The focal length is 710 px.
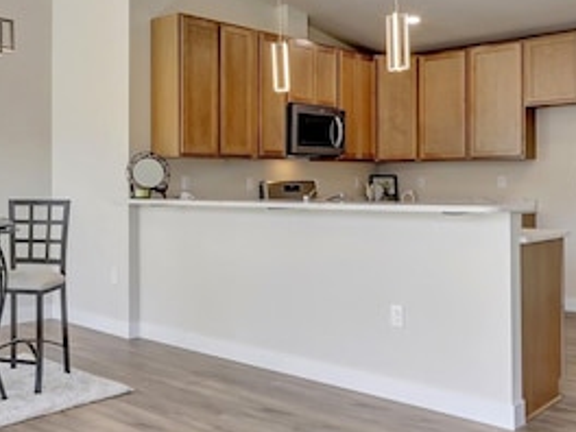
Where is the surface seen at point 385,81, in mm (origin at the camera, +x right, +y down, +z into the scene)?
(898, -1306, 7049)

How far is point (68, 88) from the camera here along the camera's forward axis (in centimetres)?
524

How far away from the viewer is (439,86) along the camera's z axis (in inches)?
271

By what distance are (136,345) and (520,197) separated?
3.99m

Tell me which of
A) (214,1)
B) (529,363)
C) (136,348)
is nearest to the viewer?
(529,363)

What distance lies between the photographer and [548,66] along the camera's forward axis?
638 centimetres

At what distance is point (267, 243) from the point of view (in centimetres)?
428

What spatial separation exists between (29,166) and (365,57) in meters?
3.39

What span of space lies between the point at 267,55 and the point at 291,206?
1894 millimetres

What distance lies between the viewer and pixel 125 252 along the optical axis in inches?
193

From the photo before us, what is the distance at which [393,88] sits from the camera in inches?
278

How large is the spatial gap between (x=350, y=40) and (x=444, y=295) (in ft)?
12.8

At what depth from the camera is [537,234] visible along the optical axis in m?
3.68

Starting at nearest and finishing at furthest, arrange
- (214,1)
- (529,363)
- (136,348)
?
1. (529,363)
2. (136,348)
3. (214,1)

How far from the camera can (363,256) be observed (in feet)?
12.8

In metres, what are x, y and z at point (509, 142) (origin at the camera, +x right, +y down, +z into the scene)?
(1.90, -0.66, 6.64)

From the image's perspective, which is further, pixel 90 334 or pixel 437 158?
pixel 437 158

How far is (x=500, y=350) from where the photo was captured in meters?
3.46

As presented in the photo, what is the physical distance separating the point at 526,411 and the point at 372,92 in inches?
160

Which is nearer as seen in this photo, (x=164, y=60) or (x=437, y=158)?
(x=164, y=60)

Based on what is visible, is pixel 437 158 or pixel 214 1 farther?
pixel 437 158

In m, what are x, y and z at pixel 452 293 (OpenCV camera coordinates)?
(0.76, 0.37, 3.61)

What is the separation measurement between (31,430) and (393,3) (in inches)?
176
